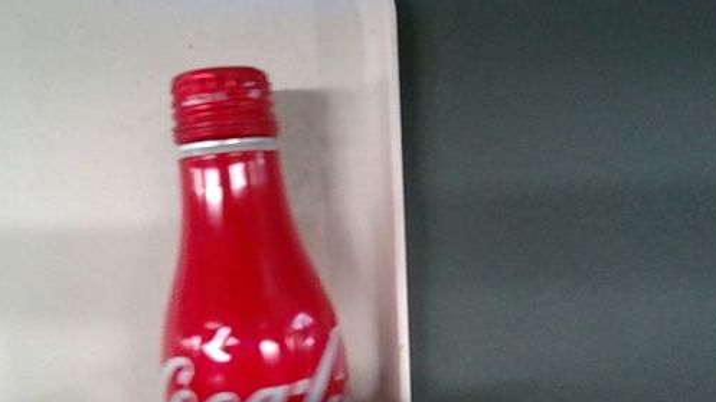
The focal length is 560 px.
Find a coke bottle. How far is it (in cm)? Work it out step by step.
Position in the image: (257, 371)
Edges: (165, 338), (336, 323)
Apparent size = sqrt((336 - 165)^2 + (338 - 323)^2) = 172 px
True size: about 4.5 cm
Distance = focal length * true size / apparent size = 560 * 4.5 / 172 = 14.7 cm
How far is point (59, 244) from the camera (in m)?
0.19
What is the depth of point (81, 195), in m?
0.19
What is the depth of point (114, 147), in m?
0.19
